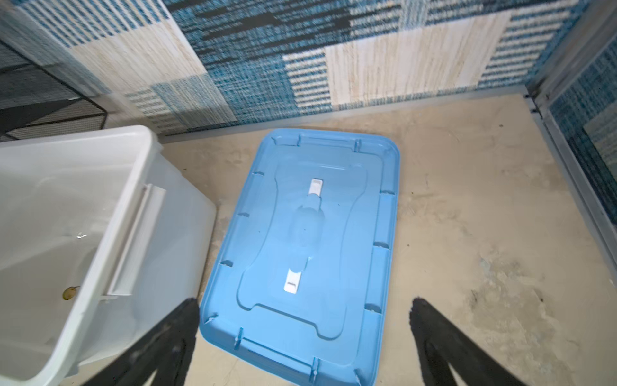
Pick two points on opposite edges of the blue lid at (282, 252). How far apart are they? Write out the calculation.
Physical size ≈ 25.3 cm
Edge pixels: (222, 245), (390, 266)
Apparent size = √((390 − 222)² + (266 − 245)²) = 169 px
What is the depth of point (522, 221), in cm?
28.0
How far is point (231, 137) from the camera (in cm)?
45.4
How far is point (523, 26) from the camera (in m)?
0.303
